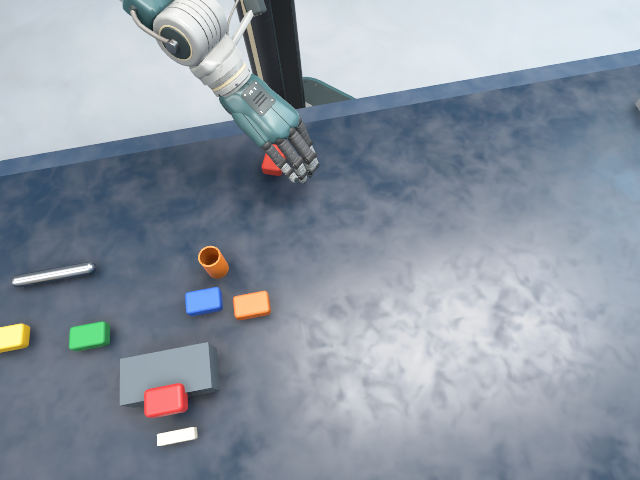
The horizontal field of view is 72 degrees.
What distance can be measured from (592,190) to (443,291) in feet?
1.02

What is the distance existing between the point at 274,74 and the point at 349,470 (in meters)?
1.00

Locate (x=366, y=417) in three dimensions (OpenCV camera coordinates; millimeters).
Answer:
(63, 239, 593)

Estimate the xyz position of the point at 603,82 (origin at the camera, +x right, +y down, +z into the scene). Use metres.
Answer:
(0.522, -0.290, 0.810)

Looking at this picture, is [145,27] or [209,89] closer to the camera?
[145,27]

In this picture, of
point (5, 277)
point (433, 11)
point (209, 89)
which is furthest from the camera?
point (433, 11)

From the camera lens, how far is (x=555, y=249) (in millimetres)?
680

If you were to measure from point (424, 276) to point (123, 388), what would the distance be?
45.0 centimetres

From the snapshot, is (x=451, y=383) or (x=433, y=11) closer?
(x=451, y=383)

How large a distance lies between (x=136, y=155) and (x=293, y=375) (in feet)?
1.57

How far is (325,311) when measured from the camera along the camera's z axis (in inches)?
25.79

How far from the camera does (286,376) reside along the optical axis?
2.031 ft

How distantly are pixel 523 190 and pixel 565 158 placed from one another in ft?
0.33

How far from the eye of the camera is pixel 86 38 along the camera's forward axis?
203.0cm

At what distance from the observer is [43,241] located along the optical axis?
72.4 cm

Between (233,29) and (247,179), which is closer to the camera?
(247,179)

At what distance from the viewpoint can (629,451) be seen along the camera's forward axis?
56.3cm

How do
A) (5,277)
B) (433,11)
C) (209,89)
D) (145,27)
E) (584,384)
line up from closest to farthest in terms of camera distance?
(145,27), (584,384), (5,277), (209,89), (433,11)

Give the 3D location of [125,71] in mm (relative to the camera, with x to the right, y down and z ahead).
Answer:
(-855, -741, 1934)

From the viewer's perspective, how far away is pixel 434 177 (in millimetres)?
742

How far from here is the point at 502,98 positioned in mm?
805

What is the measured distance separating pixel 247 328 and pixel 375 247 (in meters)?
0.23

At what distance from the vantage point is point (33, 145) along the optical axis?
5.865 feet
